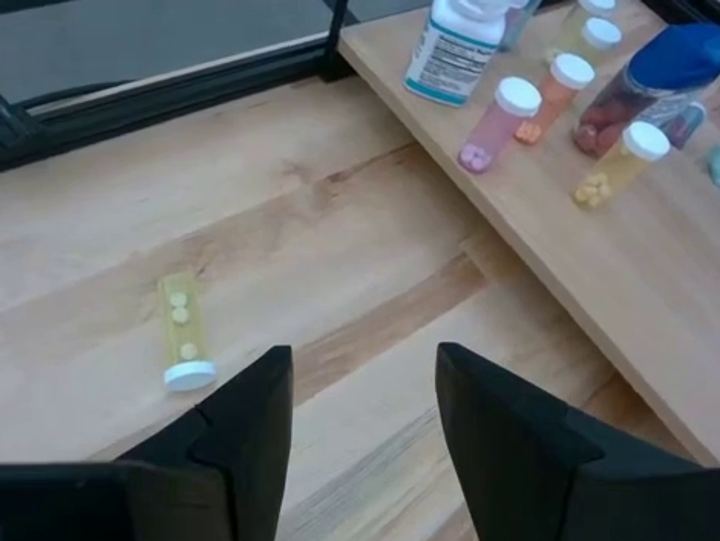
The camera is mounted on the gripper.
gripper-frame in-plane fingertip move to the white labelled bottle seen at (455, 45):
right: 79 millimetres; up: 90 millimetres
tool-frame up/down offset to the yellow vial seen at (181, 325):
down: 68 millimetres
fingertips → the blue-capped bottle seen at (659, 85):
322 millimetres
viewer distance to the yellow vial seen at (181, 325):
290 millimetres
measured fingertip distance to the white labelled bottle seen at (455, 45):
287 millimetres
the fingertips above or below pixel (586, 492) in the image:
above
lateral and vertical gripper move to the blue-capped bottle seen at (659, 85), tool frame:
right: 205 millimetres; up: 66 millimetres
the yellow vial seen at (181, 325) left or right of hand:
left
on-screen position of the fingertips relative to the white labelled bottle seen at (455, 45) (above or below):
below
